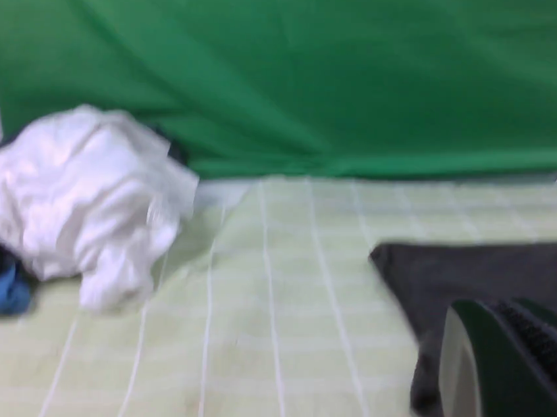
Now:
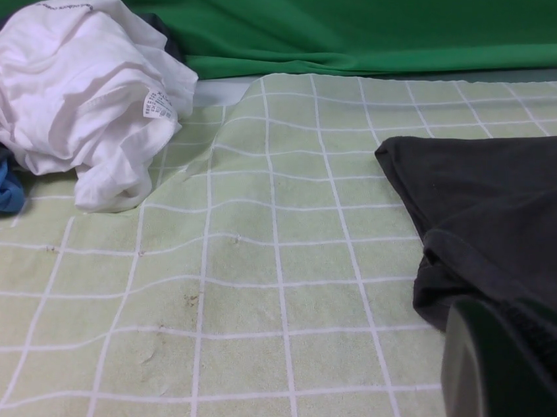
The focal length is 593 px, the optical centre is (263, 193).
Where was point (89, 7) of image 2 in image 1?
[98, 121]
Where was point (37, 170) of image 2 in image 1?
[43, 275]
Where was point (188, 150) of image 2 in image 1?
[189, 251]
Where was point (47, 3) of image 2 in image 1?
[58, 117]
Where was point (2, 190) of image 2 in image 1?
[9, 294]
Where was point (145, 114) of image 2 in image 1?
[149, 221]
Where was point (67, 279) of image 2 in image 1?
[70, 384]
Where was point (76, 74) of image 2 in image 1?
[84, 185]
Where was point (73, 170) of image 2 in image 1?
[79, 275]
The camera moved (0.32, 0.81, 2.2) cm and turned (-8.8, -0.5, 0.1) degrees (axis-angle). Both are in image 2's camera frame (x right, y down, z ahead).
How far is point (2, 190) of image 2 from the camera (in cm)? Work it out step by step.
Match in image 1: (9, 294)
Lens distortion: small
Corrected for the turn = (9, 294) rotated by (8.8, 0.5, -0.1) degrees = (19, 202)
Shift in x = 19 - 2 = 17 px
Pixels from centre = 19 - 263 = -244 px
Depth = (focal length · move right - pixels from centre · move ahead) / shift = (593 · 0.32 - (-244) · 2.2) / 17 = (189.76 - (-536.8)) / 17 = 726.56 / 17 = 42.7 cm
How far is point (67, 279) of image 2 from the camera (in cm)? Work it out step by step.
Match in image 1: (70, 384)
Lens distortion: small
Corrected for the turn = (70, 384) rotated by (8.8, 0.5, -0.1) degrees = (83, 287)
Shift in x = 83 - 67 = 16 px
Pixels from centre = 83 - 263 = -180 px
Depth = (focal length · move right - pixels from centre · move ahead) / shift = (593 · 0.32 - (-180) · 2.2) / 16 = (189.76 - (-396)) / 16 = 585.76 / 16 = 36.6 cm
